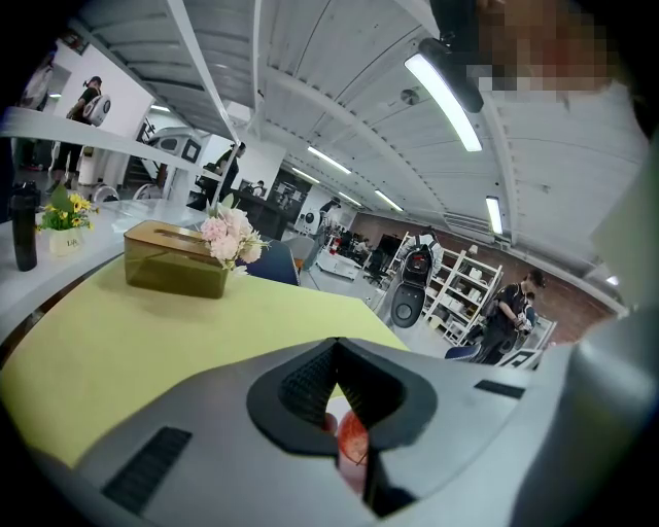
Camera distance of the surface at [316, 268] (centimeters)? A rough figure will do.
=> Estimated at 350 cm.
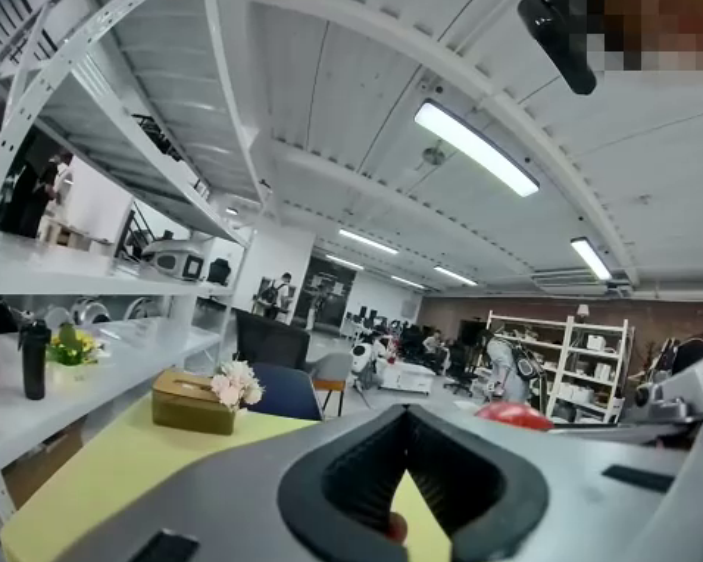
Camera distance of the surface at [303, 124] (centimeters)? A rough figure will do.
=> Estimated at 228 cm.
